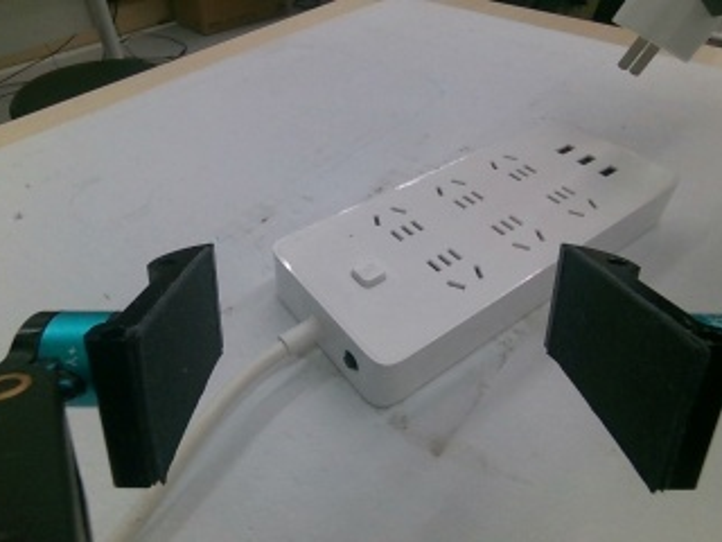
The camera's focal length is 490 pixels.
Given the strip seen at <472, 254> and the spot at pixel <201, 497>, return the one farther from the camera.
The strip seen at <472, 254>.
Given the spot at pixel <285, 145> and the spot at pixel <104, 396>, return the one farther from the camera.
The spot at pixel <285, 145>.
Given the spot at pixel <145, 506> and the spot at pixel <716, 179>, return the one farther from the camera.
The spot at pixel <716, 179>.
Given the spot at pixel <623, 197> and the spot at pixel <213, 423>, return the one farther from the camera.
The spot at pixel <623, 197>.
